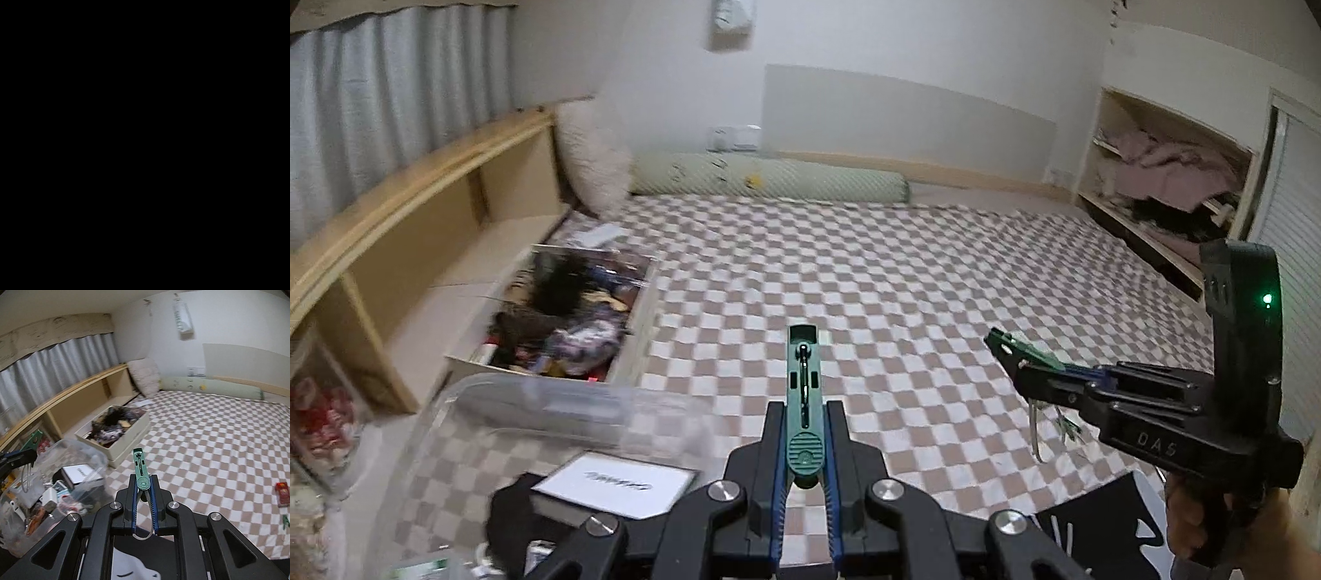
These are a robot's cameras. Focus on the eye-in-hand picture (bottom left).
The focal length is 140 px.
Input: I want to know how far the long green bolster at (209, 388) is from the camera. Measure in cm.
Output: Roughly 94.5cm from the viewpoint.
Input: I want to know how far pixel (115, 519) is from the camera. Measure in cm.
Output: Roughly 6.6cm from the viewpoint.
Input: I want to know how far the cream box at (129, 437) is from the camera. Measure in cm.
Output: Roughly 59.1cm from the viewpoint.
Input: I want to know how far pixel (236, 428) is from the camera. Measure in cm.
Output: Roughly 58.4cm from the viewpoint.
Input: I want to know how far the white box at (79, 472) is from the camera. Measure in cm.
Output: Roughly 33.9cm from the viewpoint.
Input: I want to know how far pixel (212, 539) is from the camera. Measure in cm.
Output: Roughly 4.8cm from the viewpoint.
